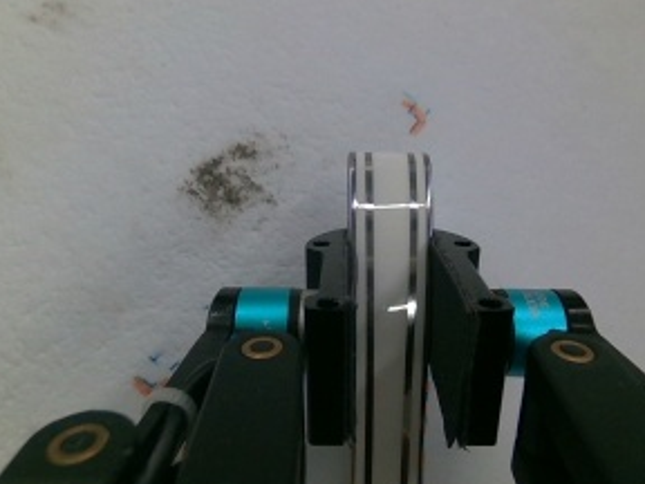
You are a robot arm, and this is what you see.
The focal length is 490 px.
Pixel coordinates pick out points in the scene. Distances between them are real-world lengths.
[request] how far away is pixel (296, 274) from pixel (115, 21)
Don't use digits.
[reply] Nine centimetres
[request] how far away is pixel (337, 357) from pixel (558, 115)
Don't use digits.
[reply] Eleven centimetres
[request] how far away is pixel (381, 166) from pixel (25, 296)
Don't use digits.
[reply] Nine centimetres
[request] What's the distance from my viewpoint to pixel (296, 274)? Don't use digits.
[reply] Twelve centimetres
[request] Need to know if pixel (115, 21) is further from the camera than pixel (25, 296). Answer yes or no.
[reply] Yes
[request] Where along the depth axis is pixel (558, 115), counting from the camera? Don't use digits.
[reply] Fourteen centimetres
